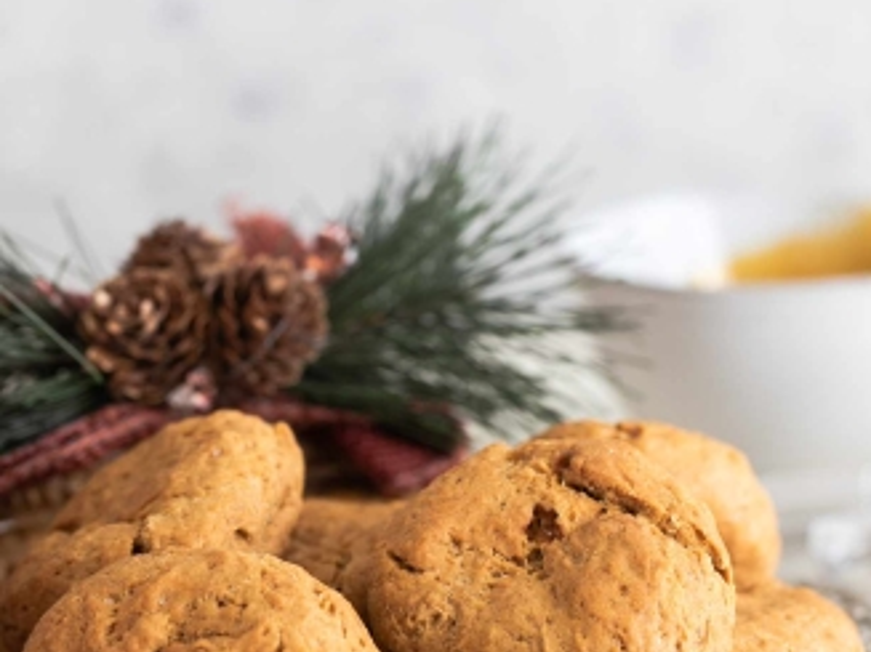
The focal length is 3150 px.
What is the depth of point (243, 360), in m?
0.776
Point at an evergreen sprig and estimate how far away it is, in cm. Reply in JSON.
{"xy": [456, 299], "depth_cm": 82.4}
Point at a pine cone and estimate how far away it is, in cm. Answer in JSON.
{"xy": [265, 326], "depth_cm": 77.3}
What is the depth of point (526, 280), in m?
0.860
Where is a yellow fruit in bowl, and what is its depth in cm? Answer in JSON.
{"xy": [861, 243], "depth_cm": 94.6}
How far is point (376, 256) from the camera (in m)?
0.832
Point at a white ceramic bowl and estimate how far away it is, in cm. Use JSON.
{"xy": [805, 333], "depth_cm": 86.6}
